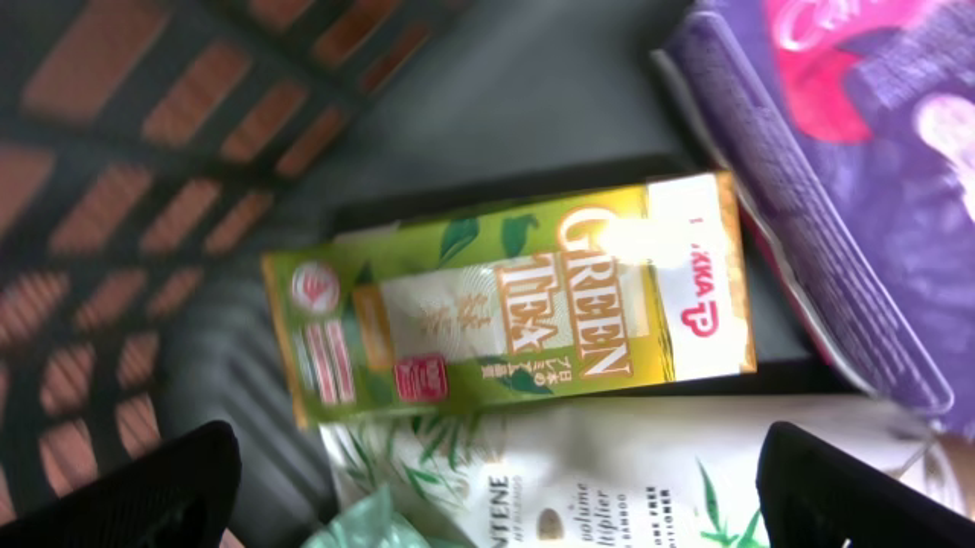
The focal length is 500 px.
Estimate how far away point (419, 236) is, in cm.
13.6
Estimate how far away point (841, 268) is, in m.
0.114
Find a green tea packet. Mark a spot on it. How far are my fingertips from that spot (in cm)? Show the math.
Where the fingertips would meet: at (484, 451), depth ≈ 9.5 cm
Green tea packet: at (567, 296), depth ≈ 13.2 cm
Ahead = object depth − fingertip depth = 13.2 − 9.5 = 3.7 cm
Right of the fingertips ≈ 2.2 cm
Down from the fingertips ≈ -2.8 cm
Total distance = √(ahead² + right² + down²) = √(3.7² + 2.2² + (-2.8)²) = 5.1 cm
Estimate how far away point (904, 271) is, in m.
0.107
